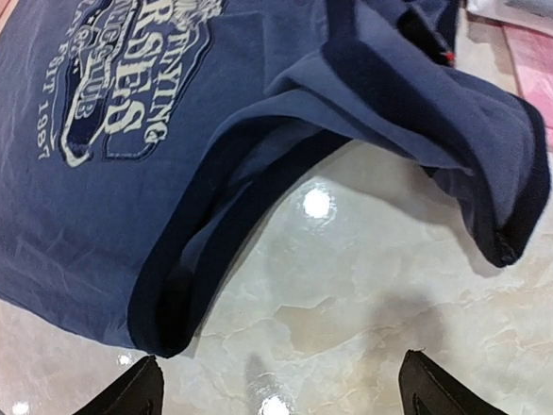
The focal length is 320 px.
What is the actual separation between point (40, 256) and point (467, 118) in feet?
0.95

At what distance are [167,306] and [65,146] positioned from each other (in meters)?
0.17

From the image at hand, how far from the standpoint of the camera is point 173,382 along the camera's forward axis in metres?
0.17

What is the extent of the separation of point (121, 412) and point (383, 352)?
0.12 m

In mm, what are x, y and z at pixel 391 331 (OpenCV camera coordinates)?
(57, 62, 146)

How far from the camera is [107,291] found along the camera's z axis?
7.17 inches

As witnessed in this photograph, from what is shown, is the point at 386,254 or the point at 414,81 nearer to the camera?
the point at 414,81

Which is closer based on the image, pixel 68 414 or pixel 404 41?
pixel 404 41

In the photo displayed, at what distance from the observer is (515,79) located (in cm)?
14.8

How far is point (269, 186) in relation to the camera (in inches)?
6.41

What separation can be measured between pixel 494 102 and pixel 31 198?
32.1cm

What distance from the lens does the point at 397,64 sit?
92 millimetres

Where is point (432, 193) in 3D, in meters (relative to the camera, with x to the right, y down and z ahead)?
(0.080, -0.007, 0.152)

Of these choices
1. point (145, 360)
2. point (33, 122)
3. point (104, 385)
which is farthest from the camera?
point (33, 122)

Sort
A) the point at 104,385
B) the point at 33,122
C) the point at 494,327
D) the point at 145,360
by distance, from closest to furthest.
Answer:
the point at 145,360 < the point at 494,327 < the point at 104,385 < the point at 33,122

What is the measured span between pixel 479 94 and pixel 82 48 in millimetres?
320

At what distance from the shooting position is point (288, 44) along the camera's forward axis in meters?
0.17

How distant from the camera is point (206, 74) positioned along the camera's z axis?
0.20m

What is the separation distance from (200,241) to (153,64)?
14.5cm

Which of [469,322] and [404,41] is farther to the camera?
[469,322]

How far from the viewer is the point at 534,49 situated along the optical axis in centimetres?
13.9

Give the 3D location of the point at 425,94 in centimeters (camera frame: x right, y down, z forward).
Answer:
(4.6, -3.5, 8.8)

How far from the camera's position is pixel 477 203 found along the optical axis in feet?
0.35
